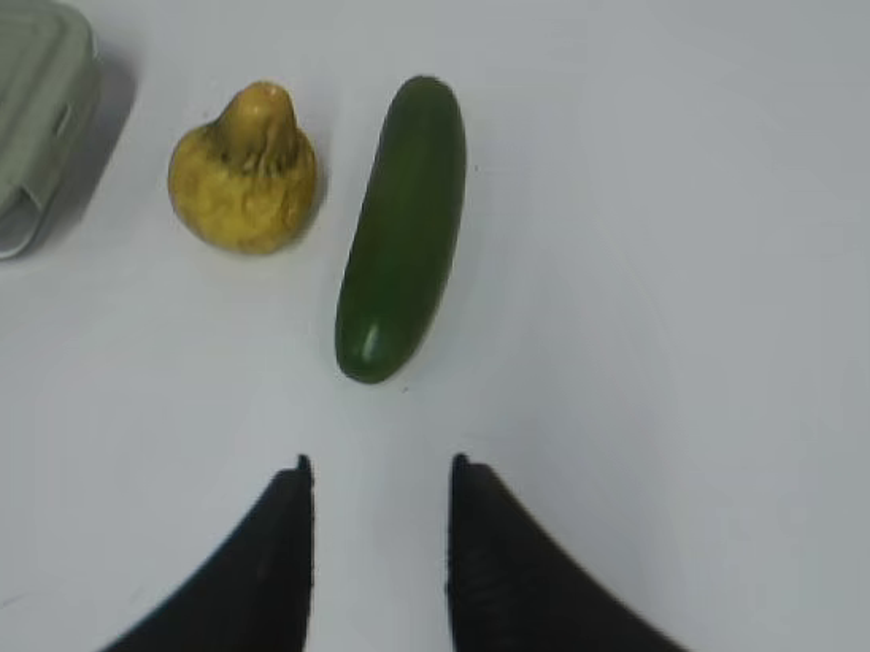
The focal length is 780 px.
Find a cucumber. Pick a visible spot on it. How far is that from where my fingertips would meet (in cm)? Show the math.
Where the fingertips would meet: at (380, 515), depth ≈ 12.1 cm
Cucumber: at (407, 230), depth ≈ 36.3 cm
Forward = object depth − fingertip depth = 36.3 − 12.1 = 24.2 cm
Right of the fingertips ≈ 1.0 cm
Down from the fingertips ≈ -8.2 cm
Total distance = √(forward² + right² + down²) = √(24.2² + 1.0² + (-8.2)²) = 25.6 cm
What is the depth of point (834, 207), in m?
0.416
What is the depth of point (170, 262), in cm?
39.8
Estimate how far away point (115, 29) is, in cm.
46.7
